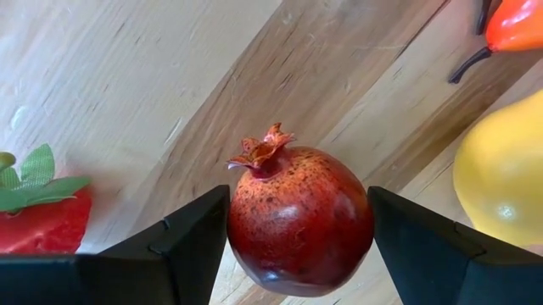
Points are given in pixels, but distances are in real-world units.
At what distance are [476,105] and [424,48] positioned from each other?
0.112 ft

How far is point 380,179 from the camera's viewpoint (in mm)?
117

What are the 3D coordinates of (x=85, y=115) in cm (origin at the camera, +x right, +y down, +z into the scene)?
(-6.6, -1.4, 9.5)

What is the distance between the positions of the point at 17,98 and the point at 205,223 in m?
0.077

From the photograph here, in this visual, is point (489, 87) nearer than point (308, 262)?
No

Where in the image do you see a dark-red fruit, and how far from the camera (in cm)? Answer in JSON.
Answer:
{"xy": [299, 222], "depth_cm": 7.4}

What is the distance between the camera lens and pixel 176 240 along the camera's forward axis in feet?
0.209

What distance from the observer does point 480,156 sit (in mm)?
93

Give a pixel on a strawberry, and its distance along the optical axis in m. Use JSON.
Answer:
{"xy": [38, 213], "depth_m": 0.088}

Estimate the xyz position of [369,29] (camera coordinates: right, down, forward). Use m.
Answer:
(0.034, -0.044, 0.095)

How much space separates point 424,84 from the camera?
0.104 m

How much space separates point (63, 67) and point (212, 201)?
2.60 inches

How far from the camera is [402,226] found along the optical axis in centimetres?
8.0

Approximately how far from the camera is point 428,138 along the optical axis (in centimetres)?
11.3

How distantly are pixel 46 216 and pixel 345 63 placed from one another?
11.4 centimetres

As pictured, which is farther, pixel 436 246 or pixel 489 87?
pixel 489 87

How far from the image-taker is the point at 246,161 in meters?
0.082

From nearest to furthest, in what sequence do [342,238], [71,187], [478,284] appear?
[478,284] < [342,238] < [71,187]

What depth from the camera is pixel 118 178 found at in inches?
4.13
